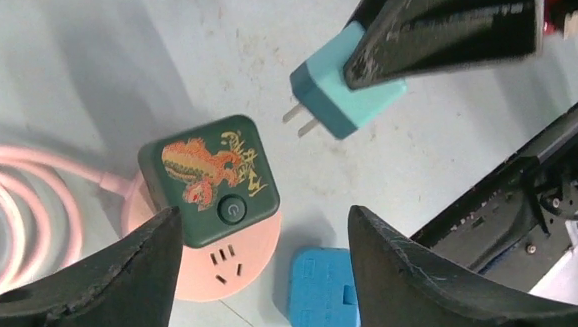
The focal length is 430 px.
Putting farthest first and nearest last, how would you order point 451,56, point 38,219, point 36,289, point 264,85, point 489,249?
point 489,249, point 264,85, point 38,219, point 451,56, point 36,289

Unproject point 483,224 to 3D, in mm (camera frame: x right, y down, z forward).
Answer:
(192, 61, 431)

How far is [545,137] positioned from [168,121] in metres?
0.42

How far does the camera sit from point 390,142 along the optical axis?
378 mm

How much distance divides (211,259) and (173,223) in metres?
0.15

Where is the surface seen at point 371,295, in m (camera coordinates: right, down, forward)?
(0.022, 0.035, 0.115)

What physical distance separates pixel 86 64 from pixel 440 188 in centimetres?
31.6

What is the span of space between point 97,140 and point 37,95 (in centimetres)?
4.2

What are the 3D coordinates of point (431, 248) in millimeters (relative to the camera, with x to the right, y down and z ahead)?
(130, 78, 399)

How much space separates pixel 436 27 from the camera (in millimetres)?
184

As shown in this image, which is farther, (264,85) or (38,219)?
(264,85)

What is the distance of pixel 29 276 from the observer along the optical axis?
24.3cm

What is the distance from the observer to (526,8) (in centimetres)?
16.9

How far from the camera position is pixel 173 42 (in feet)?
0.94

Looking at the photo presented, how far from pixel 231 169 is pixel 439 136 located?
25.7cm

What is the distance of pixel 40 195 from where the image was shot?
0.25 metres

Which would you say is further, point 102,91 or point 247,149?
point 102,91

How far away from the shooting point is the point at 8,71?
0.24m

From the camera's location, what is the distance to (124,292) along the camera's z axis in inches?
3.47

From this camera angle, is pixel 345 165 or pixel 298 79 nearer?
pixel 298 79

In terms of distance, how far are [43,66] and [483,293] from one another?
0.26 m

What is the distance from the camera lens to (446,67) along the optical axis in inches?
7.66

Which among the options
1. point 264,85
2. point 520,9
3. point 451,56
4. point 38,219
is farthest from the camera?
point 264,85
